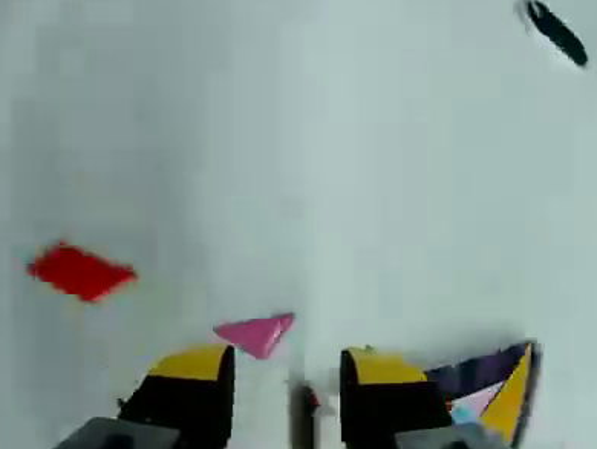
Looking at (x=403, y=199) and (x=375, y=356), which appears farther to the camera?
(x=403, y=199)

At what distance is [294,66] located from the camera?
121 mm

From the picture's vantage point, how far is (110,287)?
0.386 ft

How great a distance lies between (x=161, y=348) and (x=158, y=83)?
11.2 centimetres

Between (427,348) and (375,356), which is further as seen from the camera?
(427,348)

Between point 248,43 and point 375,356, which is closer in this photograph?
point 375,356

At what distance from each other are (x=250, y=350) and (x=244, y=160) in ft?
0.25

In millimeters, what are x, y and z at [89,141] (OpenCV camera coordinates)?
(-91, -34, 116)

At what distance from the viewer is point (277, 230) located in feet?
0.40

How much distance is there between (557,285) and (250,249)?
164mm

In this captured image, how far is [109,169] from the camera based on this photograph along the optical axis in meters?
0.12

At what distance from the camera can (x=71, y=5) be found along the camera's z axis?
11.0 centimetres

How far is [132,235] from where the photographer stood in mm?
119

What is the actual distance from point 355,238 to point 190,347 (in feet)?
0.27

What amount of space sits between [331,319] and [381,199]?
0.05m

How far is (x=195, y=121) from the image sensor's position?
119mm

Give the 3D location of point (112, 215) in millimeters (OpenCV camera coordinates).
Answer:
(-77, -3, 118)

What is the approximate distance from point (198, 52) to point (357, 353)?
133 millimetres

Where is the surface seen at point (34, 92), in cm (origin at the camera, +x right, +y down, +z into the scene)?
(-13.3, -6.3, 11.2)

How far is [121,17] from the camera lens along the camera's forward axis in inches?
4.48

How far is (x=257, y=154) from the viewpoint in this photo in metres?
0.12
